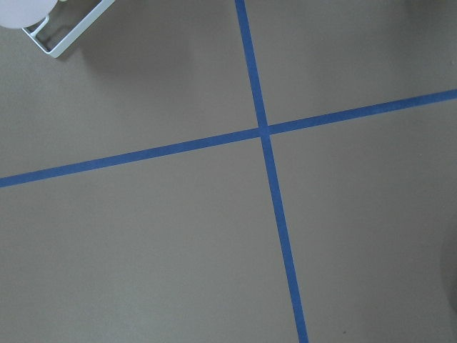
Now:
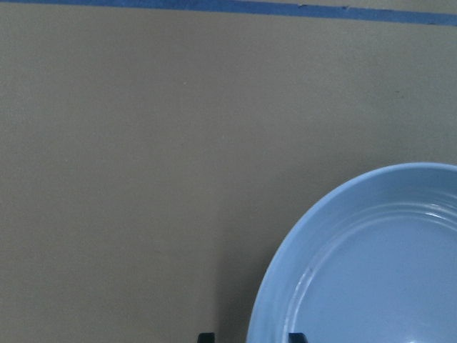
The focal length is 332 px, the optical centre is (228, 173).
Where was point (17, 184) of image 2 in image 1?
[347, 224]
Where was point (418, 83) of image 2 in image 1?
out of view
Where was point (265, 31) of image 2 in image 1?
out of view
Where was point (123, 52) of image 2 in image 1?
[383, 141]
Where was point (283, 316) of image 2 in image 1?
out of view
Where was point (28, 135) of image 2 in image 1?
[345, 198]
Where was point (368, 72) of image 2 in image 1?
out of view
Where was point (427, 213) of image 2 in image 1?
out of view
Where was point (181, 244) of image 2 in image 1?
[431, 240]
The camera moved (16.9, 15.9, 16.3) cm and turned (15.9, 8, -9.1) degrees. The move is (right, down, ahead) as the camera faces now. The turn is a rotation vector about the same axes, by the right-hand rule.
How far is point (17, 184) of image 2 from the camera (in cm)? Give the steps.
In image 1: (347, 224)
Lens distortion: small
Without the rotation = (347, 224) rotated by (-15.9, -8, 9.1) degrees = (288, 337)
Parallax in x = 288 − 17 = 271 px
Pixels from centre = 288 − 228 = 60 px
Depth = (focal length × move right − pixels from centre × move ahead) / parallax = (332 × 16.9 − 60 × 16.3) / 271 = (5610.8 − 978) / 271 = 4632.8 / 271 = 17.1 cm
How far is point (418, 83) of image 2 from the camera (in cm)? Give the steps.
In image 1: out of view, so can't triangulate
Depth by eye ≈ 21.8 cm
